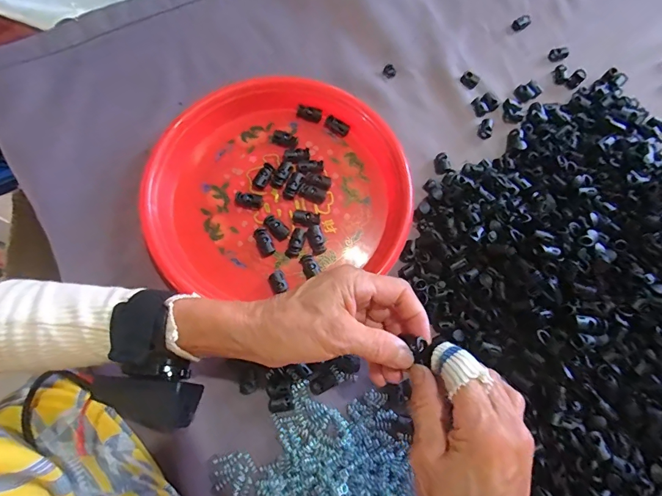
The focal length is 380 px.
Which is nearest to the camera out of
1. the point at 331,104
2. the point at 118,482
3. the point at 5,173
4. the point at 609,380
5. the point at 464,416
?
the point at 464,416

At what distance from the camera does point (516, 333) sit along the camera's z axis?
0.338 meters

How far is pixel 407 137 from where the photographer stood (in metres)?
0.424

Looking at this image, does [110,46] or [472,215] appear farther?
[110,46]

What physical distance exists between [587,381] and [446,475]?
18.6cm

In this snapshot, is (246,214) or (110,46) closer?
(246,214)

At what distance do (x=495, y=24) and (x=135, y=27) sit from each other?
0.437m

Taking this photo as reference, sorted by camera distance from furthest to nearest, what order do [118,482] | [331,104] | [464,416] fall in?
1. [331,104]
2. [118,482]
3. [464,416]

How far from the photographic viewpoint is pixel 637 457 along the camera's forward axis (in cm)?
29.8

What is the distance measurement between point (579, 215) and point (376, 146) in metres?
0.206

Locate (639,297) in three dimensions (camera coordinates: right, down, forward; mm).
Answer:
(272, 43, 336)

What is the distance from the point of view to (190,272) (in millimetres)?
369

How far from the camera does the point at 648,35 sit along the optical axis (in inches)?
18.54

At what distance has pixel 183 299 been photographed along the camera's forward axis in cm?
25.8

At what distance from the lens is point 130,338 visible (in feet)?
0.803

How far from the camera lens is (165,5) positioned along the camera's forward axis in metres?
0.466

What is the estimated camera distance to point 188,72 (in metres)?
0.437

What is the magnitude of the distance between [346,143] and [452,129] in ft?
0.398

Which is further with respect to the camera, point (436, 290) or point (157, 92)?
point (157, 92)

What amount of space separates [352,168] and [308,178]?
5.2cm

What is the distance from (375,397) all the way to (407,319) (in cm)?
11.9

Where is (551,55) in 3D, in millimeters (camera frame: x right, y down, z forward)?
(266, -232, 461)

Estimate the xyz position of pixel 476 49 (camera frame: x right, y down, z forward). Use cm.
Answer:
(17.4, -23.8, 45.6)
